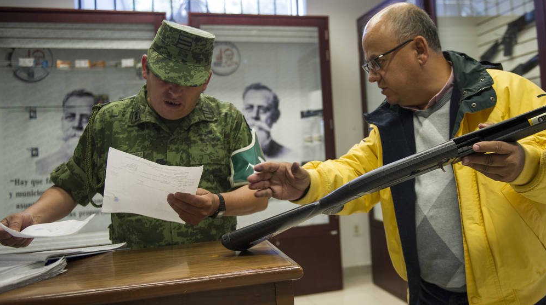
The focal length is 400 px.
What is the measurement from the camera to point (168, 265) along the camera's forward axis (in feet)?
3.45

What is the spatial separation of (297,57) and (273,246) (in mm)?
3197

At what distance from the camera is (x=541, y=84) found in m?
2.49

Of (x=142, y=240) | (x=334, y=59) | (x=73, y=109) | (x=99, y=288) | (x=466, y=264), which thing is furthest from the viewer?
(x=334, y=59)

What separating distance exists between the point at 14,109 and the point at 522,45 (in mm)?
4083

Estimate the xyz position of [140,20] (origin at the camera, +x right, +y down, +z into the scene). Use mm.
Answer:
(-1177, -1170, 3487)

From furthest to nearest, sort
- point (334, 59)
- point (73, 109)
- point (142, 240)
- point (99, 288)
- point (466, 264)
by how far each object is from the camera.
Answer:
point (334, 59), point (73, 109), point (142, 240), point (466, 264), point (99, 288)

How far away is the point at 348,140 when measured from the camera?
4.58 m

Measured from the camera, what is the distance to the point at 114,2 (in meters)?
4.20

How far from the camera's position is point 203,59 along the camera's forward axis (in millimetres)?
1572

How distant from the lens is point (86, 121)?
12.0ft

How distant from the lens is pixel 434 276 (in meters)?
1.28

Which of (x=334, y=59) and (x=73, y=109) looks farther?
(x=334, y=59)

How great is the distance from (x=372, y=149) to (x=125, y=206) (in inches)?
35.2

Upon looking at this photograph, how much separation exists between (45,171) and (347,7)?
3.64 m

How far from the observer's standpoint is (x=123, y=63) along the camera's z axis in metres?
3.64

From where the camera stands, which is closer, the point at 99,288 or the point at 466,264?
the point at 99,288

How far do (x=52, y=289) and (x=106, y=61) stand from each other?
3.22 metres

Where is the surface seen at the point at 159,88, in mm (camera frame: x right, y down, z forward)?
(-437, -244, 1515)

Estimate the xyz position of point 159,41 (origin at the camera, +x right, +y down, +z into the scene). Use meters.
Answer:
(-0.45, -0.43, 1.54)

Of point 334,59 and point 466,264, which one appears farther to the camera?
point 334,59

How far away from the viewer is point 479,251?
1157mm

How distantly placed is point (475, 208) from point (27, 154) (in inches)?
144
